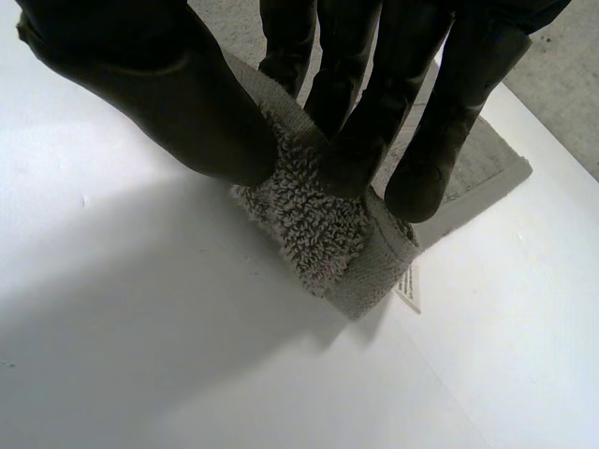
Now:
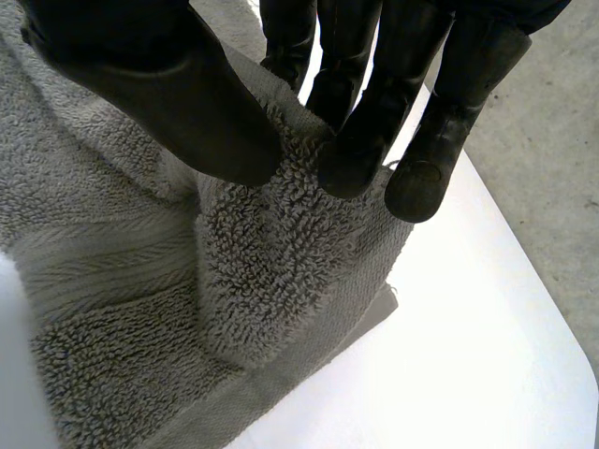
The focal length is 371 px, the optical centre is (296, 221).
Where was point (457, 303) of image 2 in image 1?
[568, 245]
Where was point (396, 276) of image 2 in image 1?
[508, 223]
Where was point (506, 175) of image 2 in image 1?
[573, 117]
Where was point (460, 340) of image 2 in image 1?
[582, 279]
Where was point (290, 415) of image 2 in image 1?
[465, 357]
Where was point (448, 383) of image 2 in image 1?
[587, 321]
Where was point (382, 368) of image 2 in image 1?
[525, 309]
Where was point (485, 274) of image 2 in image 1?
[582, 216]
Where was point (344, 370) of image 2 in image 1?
[495, 313]
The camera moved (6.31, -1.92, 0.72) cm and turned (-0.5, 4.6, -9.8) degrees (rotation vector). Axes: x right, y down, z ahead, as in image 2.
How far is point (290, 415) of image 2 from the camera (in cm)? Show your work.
In image 1: (465, 357)
Lens distortion: small
Without the rotation = (465, 357) rotated by (0.5, -4.6, 9.8) degrees = (406, 373)
Shift in x = 406 - 290 = 116 px
Pixels from centre = 406 - 296 = 110 px
Depth = (focal length × move right - pixels from centre × move ahead) / shift = (371 × 6.31 - 110 × 0.72) / 116 = (2341.01 - 79.2) / 116 = 2261.81 / 116 = 19.5 cm
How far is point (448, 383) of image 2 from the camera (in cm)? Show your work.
In image 1: (587, 321)
Lens distortion: small
Without the rotation = (587, 321) rotated by (0.5, -4.6, 9.8) degrees = (522, 355)
Shift in x = 522 - 448 = 74 px
Pixels from centre = 522 - 296 = 226 px
Depth = (focal length × move right - pixels from centre × move ahead) / shift = (371 × 6.31 - 226 × 0.72) / 74 = (2341.01 - 162.72) / 74 = 2178.29 / 74 = 29.4 cm
